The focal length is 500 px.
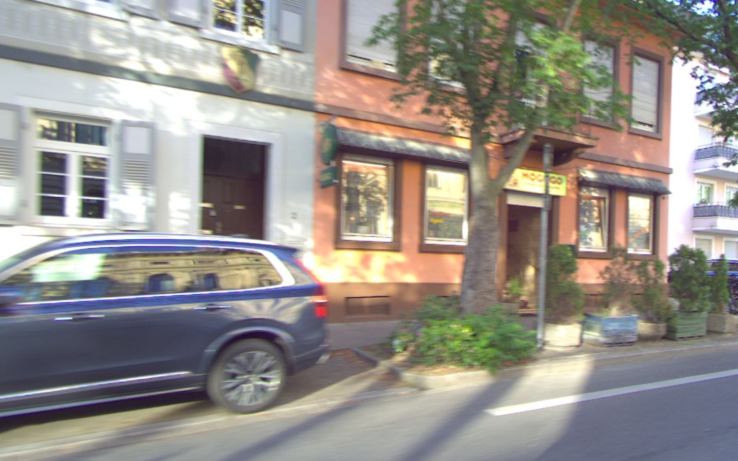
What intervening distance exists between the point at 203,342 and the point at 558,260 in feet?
18.9

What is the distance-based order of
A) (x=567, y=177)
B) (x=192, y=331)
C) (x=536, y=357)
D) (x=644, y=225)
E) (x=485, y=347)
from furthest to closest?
(x=644, y=225), (x=567, y=177), (x=536, y=357), (x=485, y=347), (x=192, y=331)

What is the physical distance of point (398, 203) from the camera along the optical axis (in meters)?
10.9

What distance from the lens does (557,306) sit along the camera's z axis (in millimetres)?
8254

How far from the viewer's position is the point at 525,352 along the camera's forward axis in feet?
23.8

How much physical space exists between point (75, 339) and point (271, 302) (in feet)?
5.63

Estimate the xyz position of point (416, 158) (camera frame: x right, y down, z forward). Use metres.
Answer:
(1.05, -1.51, 10.97)

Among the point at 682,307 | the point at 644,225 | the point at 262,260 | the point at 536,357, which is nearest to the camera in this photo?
the point at 262,260

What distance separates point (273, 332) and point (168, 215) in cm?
468

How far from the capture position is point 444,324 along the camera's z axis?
6929 millimetres

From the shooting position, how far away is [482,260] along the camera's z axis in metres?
7.46

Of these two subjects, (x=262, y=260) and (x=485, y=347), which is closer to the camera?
(x=262, y=260)

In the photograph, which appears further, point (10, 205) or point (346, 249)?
point (346, 249)

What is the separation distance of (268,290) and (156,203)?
14.6ft

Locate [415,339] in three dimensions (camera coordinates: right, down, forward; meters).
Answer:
(0.66, 1.51, 7.03)

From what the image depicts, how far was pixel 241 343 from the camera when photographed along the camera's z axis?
205 inches

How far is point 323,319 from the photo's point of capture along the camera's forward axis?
5681mm

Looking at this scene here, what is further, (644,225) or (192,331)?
(644,225)

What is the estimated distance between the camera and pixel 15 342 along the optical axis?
4259 millimetres

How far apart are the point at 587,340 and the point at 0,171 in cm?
984

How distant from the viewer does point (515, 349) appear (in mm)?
7096

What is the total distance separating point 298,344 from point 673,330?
7.80 m

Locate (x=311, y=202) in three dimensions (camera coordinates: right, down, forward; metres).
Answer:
(-1.14, -0.54, 10.16)
